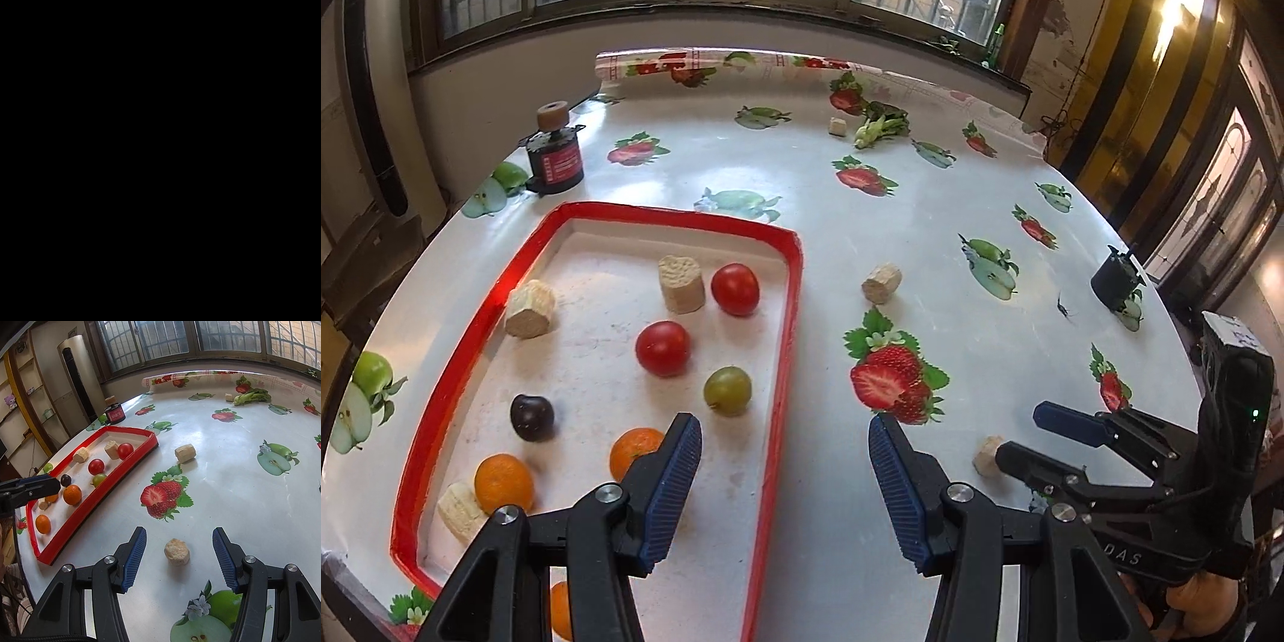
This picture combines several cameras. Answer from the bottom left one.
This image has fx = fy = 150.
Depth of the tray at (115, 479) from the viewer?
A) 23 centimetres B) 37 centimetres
A) 23 centimetres
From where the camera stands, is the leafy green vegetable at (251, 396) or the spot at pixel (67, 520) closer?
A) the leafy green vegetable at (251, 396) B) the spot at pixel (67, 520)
B) the spot at pixel (67, 520)
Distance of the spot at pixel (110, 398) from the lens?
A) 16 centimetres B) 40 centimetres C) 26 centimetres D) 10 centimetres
B) 40 centimetres
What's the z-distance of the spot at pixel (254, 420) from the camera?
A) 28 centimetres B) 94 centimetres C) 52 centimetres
A) 28 centimetres
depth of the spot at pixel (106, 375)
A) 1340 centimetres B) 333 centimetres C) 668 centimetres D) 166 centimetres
D) 166 centimetres
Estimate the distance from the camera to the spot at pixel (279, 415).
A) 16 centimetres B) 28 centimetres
B) 28 centimetres
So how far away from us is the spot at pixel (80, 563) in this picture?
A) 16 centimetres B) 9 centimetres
A) 16 centimetres
